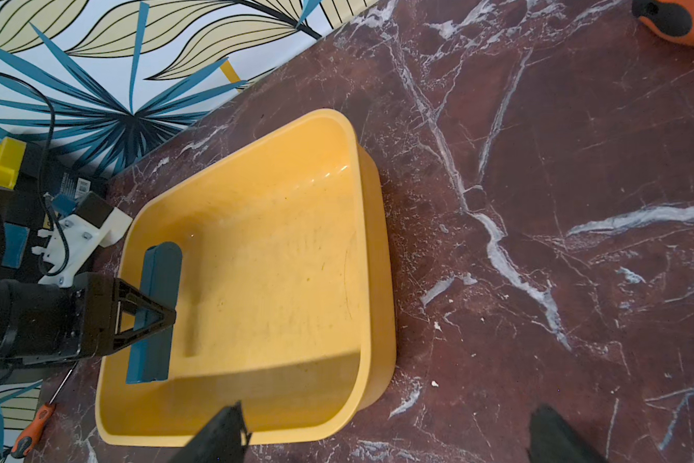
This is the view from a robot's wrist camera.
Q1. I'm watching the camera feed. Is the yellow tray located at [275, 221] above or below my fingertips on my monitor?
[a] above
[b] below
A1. a

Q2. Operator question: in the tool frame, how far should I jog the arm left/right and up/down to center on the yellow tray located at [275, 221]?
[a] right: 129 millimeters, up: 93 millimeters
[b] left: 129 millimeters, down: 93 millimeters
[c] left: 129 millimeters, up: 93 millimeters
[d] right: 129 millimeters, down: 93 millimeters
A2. b

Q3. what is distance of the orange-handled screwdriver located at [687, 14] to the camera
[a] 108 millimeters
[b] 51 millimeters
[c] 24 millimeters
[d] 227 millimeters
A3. d

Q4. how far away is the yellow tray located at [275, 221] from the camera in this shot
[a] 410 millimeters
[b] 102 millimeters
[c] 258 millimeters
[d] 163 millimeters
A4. a

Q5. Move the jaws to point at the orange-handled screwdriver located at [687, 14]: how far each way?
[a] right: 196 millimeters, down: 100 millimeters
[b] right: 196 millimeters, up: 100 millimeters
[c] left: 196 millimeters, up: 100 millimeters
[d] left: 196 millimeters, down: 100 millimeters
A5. b

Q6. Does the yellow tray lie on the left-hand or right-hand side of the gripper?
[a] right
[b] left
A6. b

